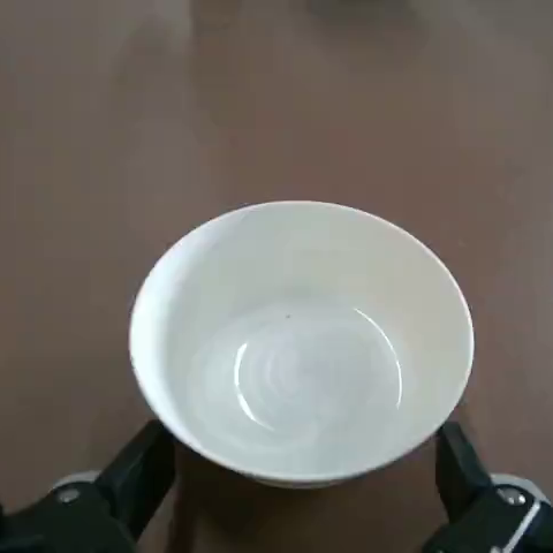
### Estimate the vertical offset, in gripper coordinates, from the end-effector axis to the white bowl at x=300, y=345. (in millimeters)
Up 22 mm.

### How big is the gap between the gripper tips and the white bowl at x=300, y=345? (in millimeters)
36 mm.

